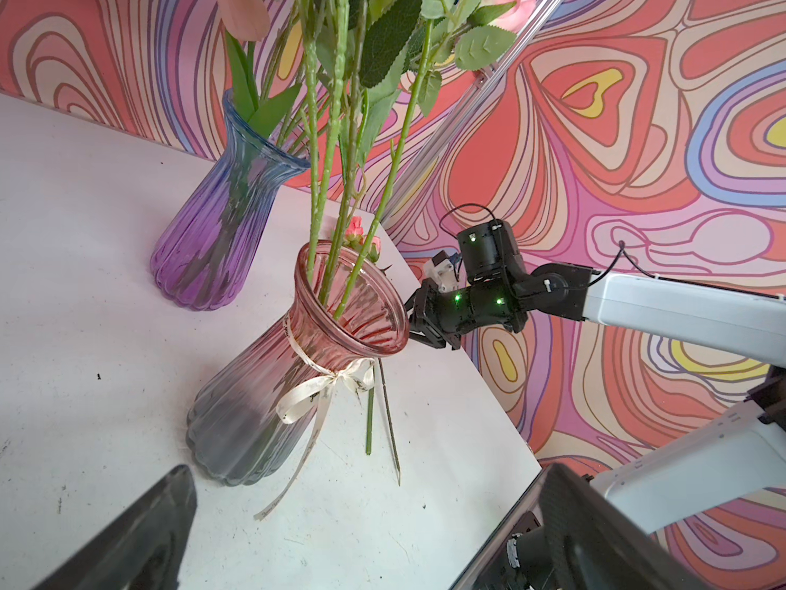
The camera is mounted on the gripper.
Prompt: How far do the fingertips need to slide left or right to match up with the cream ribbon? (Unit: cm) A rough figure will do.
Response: left 4

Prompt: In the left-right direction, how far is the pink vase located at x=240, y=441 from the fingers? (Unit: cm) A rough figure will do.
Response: left 10

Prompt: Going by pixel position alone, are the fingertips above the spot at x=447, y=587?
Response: yes

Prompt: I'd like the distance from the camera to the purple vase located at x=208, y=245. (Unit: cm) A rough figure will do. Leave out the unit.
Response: 38

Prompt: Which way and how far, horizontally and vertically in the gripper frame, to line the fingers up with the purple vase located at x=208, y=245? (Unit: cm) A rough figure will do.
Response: left 17 / down 5

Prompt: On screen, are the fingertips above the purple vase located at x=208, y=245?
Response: no

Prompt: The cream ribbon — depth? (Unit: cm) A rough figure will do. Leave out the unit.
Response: 26

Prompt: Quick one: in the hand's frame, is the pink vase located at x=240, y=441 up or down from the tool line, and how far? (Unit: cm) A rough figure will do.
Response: down 15

